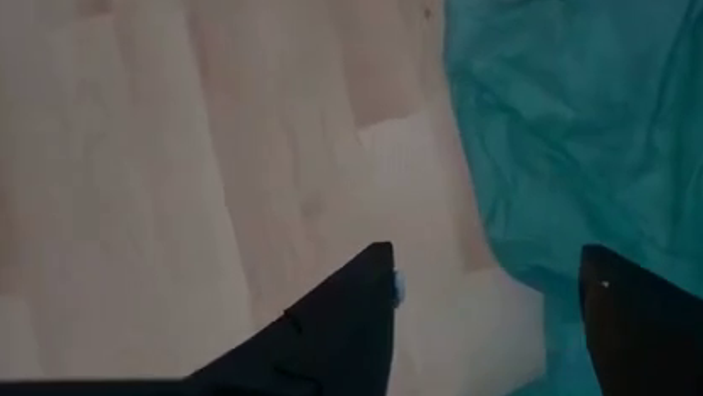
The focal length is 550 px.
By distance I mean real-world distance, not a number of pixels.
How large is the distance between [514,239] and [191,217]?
0.185m

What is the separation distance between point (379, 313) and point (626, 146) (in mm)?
252

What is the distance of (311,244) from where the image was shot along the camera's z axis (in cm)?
32.0

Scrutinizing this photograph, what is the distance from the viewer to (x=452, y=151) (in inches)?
12.24

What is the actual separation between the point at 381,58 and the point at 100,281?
0.204m

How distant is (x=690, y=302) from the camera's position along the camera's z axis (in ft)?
0.225

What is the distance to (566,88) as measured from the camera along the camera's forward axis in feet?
0.941

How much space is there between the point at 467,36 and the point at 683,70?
122 mm

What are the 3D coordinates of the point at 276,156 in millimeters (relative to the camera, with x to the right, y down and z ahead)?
(-42, -24, 323)

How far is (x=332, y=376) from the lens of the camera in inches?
2.57

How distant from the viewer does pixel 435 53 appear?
0.312m

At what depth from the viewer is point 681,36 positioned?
263 millimetres

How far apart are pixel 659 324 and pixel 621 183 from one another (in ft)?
0.821

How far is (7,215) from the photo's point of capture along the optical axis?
34.6 centimetres

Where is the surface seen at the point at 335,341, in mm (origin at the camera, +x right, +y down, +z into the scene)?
(-2, 17, 67)

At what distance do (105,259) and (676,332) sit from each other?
1.074 feet

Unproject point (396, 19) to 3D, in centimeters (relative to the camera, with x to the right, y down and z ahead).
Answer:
(2.7, -10.6, 31.5)

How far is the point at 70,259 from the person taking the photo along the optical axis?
339 mm
